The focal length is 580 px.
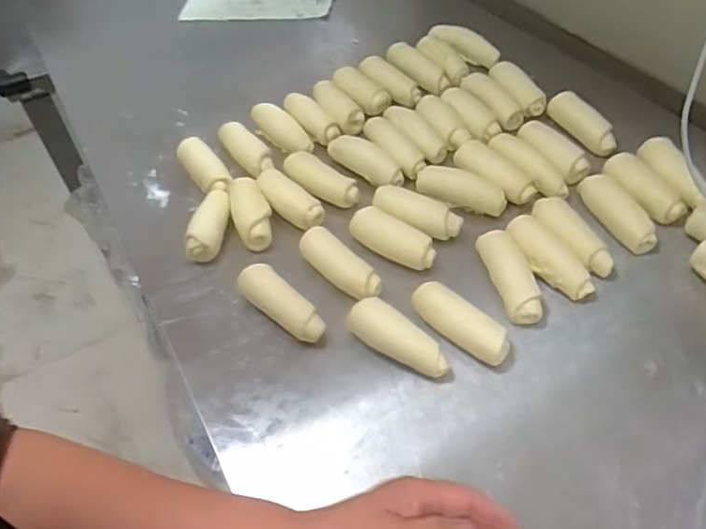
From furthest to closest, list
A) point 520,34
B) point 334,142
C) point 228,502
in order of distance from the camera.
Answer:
point 520,34 → point 334,142 → point 228,502

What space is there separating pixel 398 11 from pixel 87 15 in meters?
0.58

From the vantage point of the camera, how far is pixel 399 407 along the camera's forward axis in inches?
18.69

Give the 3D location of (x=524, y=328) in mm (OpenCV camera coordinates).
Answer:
(154, 58, 522)

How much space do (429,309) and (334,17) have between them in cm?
63.3

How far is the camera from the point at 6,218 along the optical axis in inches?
76.58

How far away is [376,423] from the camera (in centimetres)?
46.6

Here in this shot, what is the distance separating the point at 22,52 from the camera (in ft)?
3.49

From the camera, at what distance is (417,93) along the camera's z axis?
74.6 cm

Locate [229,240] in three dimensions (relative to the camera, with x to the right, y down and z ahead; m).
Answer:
(-0.128, -0.025, 0.594)

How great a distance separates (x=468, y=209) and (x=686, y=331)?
235mm

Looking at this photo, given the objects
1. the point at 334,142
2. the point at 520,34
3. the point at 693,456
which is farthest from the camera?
the point at 520,34

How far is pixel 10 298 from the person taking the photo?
174.6cm

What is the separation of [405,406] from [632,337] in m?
0.21

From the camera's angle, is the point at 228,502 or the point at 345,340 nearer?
the point at 228,502

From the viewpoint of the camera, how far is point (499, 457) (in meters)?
0.44

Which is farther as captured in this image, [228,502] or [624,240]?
[624,240]

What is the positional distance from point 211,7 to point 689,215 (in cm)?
77.5

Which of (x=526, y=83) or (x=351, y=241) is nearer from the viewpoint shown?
(x=351, y=241)

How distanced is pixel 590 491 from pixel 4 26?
4.632 ft

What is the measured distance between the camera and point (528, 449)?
44.7cm

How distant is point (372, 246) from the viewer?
0.58 m

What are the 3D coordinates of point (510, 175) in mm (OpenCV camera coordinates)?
(170, -96, 626)
